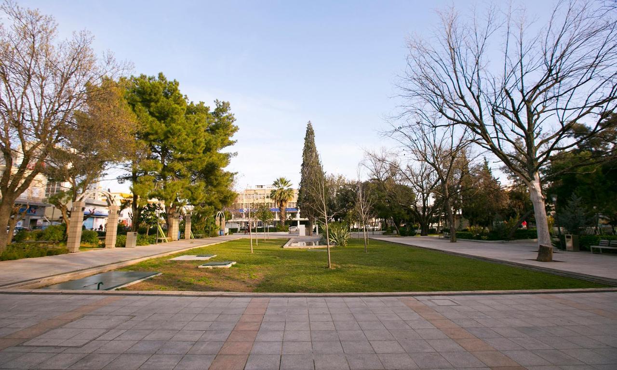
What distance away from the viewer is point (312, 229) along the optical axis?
4162 cm

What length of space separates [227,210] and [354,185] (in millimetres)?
19098

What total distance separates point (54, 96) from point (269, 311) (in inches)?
518

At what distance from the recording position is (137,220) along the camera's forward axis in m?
21.6

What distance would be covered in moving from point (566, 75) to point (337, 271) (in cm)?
1209

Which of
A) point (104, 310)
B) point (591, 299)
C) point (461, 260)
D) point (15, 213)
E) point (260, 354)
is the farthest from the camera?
point (15, 213)

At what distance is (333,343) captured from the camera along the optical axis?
3801 mm

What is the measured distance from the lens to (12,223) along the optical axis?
13953 millimetres

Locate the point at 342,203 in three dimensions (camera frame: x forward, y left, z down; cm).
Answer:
(4447, -505, 276)

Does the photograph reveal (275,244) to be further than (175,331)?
Yes

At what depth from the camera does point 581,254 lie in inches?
580

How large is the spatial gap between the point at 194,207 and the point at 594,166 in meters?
29.9

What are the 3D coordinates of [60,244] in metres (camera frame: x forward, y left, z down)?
(15.20, 12.79, 3.08)

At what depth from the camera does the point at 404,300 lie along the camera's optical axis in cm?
596

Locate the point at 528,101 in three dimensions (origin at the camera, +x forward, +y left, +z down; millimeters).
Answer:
(12664, -9434, -3583)

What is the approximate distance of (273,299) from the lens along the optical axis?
5.94 meters

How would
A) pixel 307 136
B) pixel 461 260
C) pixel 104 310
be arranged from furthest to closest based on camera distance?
pixel 307 136 → pixel 461 260 → pixel 104 310

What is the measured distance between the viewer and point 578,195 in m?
23.0

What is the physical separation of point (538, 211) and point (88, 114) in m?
19.3

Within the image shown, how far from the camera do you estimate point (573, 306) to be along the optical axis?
18.7 ft

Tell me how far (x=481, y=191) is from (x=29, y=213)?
47.8 meters

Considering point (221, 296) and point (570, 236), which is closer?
point (221, 296)
